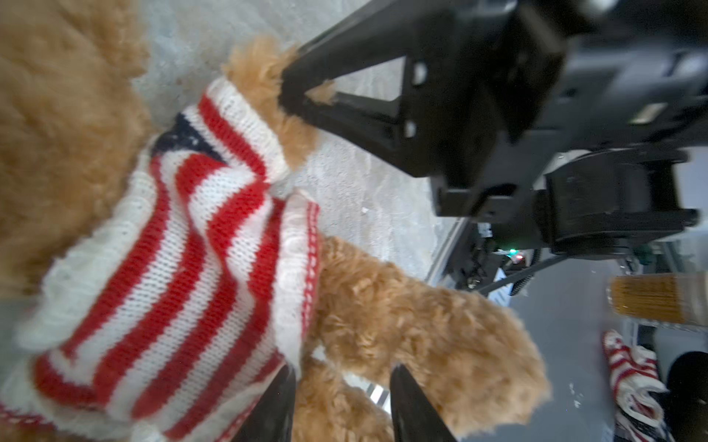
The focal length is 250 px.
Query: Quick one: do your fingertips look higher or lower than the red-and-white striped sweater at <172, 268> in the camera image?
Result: In the camera image, the fingertips appear lower than the red-and-white striped sweater at <172, 268>.
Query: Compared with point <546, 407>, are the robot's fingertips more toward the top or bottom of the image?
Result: The robot's fingertips are closer to the top edge than point <546, 407>.
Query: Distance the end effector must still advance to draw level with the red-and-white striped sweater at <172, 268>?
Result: In the gripper's forward direction, the gap from the tips to the red-and-white striped sweater at <172, 268> measures 15 millimetres.
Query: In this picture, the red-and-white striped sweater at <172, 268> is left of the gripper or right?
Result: The red-and-white striped sweater at <172, 268> is positioned to the gripper's left.
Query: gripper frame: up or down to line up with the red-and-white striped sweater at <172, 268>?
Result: In the gripper's own frame, the vertical direction toward the red-and-white striped sweater at <172, 268> is up.
